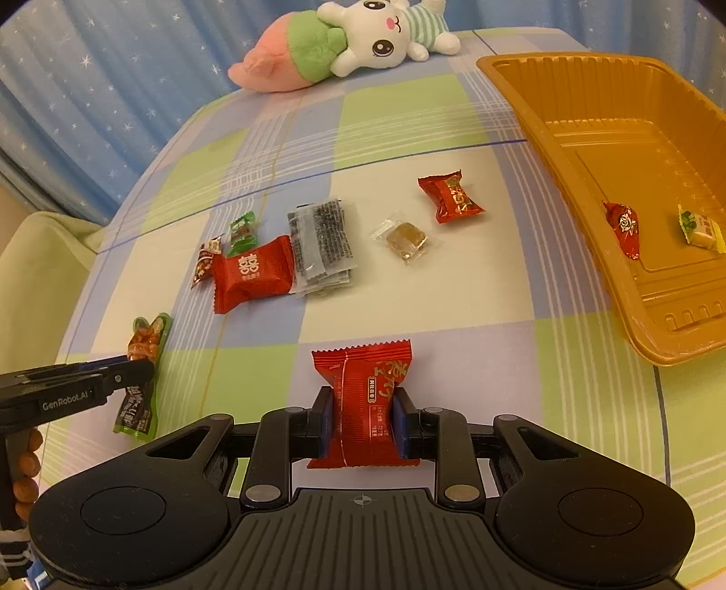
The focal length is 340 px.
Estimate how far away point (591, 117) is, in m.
0.228
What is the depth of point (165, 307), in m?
0.293
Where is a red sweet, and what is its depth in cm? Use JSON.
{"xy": [621, 218], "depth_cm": 16.1}
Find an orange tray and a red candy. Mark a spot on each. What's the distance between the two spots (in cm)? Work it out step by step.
Orange tray: at (618, 130), depth ≈ 21.6 cm
Red candy: at (263, 271), depth ≈ 23.6 cm
Difference in the image plane ≈ 34.3 cm
Depth difference = 23.6 − 21.6 = 2.0 cm
Distance = √(difference in the image plane² + depth difference²) = √(34.3² + 2.0²) = 34.4 cm
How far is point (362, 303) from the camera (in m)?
0.220
